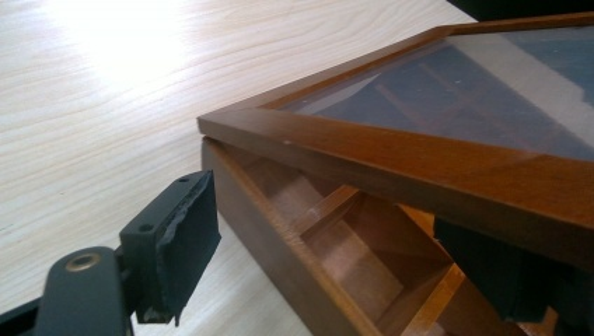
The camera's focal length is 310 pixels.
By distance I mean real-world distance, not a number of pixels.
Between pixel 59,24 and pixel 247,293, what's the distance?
Around 26.4 cm, point to point.
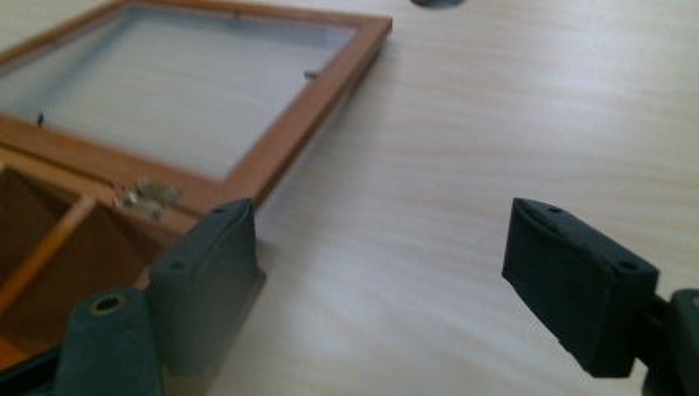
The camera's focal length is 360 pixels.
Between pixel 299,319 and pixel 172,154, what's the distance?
Around 13.9 cm, point to point.
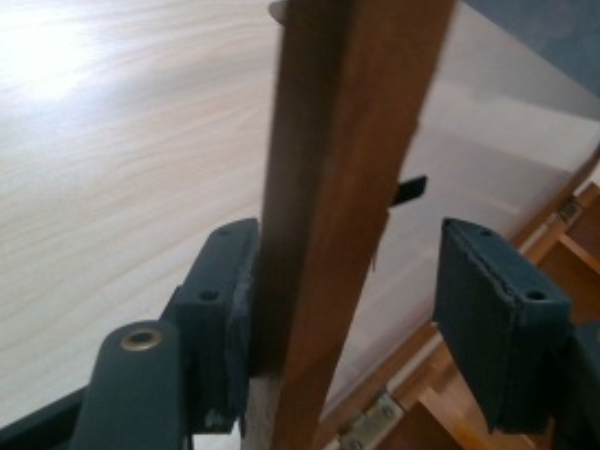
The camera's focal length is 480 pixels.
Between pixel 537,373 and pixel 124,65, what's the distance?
Around 29.7 cm, point to point.
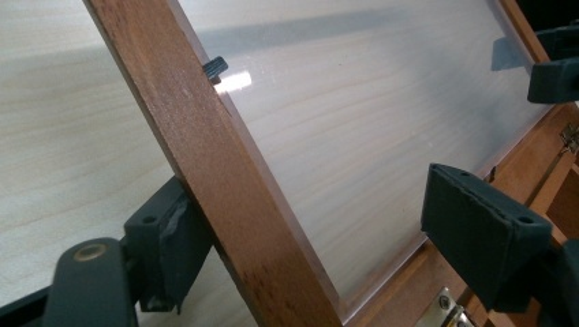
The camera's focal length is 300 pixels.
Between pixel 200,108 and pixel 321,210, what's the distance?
Around 9.7 cm, point to point.
